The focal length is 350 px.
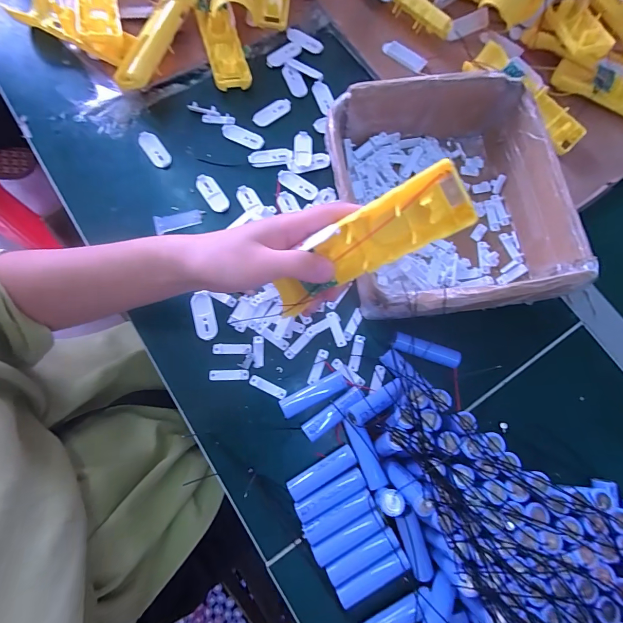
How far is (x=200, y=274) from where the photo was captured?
0.25 meters

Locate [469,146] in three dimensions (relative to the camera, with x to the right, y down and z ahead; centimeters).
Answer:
(18.6, -19.4, 41.5)

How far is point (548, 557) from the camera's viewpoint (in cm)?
26.0

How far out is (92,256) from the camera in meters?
0.29

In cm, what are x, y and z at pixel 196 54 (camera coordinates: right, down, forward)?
(-14.5, -32.3, 44.3)

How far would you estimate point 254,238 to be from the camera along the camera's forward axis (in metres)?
0.24

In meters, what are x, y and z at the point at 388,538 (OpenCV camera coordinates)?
(0.067, 0.198, 0.307)

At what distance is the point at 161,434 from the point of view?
42.8 centimetres

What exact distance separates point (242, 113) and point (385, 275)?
0.875 ft

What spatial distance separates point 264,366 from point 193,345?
0.07 m

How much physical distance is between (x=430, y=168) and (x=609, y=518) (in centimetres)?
29.8

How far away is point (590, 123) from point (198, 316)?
1.731 ft

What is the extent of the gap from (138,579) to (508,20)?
77.2 centimetres

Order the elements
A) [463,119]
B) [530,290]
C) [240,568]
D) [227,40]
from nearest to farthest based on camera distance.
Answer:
[530,290]
[463,119]
[227,40]
[240,568]

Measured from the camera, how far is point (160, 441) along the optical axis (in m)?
0.42

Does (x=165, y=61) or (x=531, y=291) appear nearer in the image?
(x=531, y=291)

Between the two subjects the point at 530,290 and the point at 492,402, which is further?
the point at 492,402

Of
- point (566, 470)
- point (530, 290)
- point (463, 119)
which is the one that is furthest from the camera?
point (463, 119)

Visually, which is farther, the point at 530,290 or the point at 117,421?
the point at 117,421

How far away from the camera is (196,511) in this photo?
406 millimetres

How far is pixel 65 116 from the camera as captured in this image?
1.347 feet

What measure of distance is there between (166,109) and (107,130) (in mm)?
73

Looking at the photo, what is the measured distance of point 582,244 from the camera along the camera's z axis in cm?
32.0
